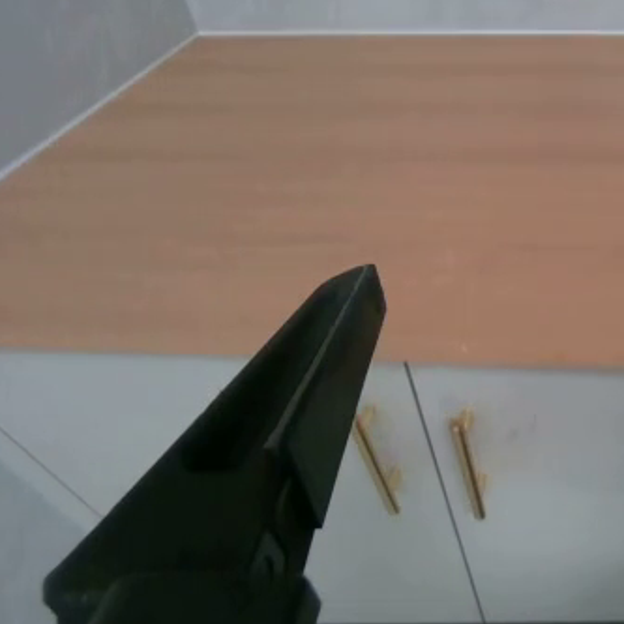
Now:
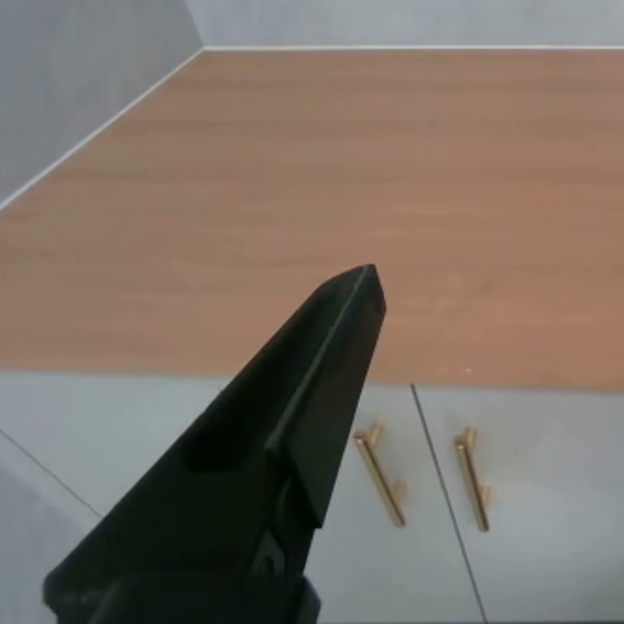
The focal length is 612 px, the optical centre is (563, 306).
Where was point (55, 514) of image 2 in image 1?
[40, 501]
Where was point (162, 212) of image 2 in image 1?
[153, 192]
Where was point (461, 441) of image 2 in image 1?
[457, 423]
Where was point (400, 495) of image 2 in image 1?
[393, 481]
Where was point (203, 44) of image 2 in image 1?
[197, 29]
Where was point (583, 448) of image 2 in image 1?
[582, 432]
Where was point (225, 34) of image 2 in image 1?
[221, 19]
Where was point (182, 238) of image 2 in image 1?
[173, 218]
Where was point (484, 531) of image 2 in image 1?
[480, 519]
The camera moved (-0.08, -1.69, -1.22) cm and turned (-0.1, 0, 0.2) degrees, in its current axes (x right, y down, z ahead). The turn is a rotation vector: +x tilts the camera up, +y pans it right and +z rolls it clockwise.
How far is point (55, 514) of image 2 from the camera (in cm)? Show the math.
Match in image 1: (40, 501)
Lens distortion: too large to triangulate
Depth: about 65.6 cm
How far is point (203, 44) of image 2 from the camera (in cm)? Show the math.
Match in image 1: (197, 29)
Lens distortion: small
Without the rotation = (197, 29) rotated by (0.1, 0, -0.2) degrees = (196, 29)
Shift in y = 29 - 44 = -15 px
Pixels from centre = 29 - 306 = -277 px
Depth = (focal length * move down - pixels from centre * move ahead) / shift = (612 * (-1.69) - (-277) * (-1.22)) / (-15) = (-1034.28 - 337.94) / (-15) = -1372.22 / (-15) = 91.5 cm
